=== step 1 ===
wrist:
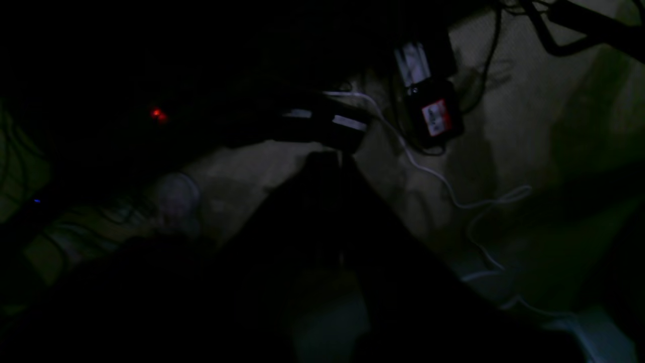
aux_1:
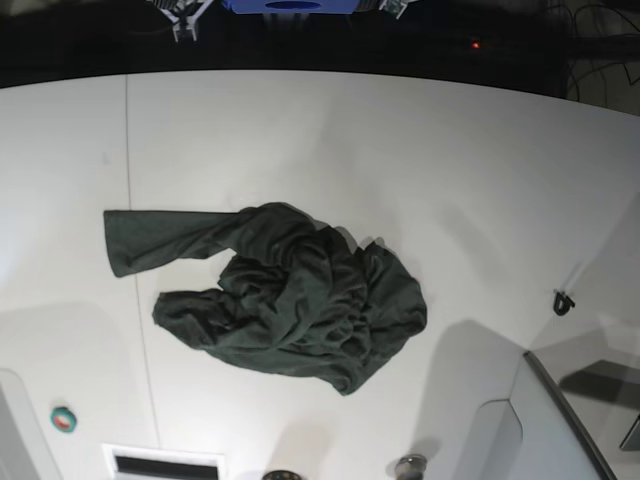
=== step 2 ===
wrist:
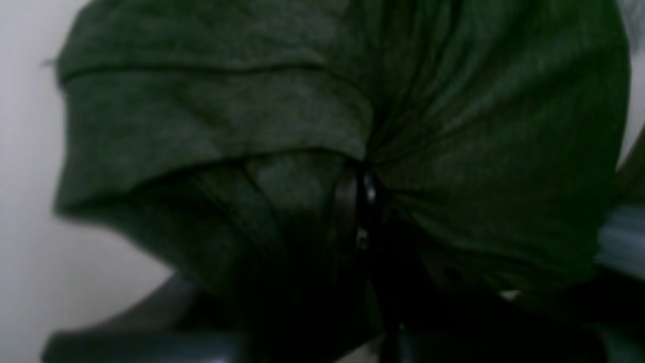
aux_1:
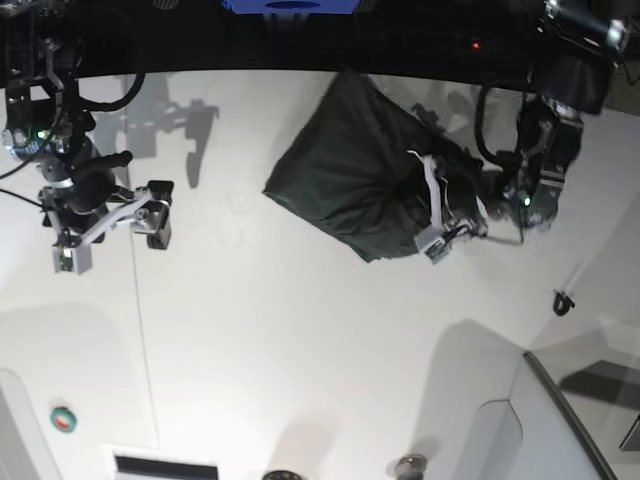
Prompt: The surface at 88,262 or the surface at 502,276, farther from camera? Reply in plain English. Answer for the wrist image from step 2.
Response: The surface at 502,276 is more distant.

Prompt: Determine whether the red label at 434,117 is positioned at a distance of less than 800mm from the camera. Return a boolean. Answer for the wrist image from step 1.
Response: true

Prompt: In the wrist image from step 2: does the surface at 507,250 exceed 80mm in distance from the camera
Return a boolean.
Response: true

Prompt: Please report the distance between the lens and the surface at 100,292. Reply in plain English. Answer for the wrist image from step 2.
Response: Somewhere near 114mm.

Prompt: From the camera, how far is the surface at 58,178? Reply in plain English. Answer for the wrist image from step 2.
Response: Depth: 104mm.

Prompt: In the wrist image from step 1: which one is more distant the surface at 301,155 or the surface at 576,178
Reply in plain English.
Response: The surface at 576,178 is the farther one.

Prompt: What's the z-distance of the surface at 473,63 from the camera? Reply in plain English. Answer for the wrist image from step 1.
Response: It's roughly 672mm from the lens.

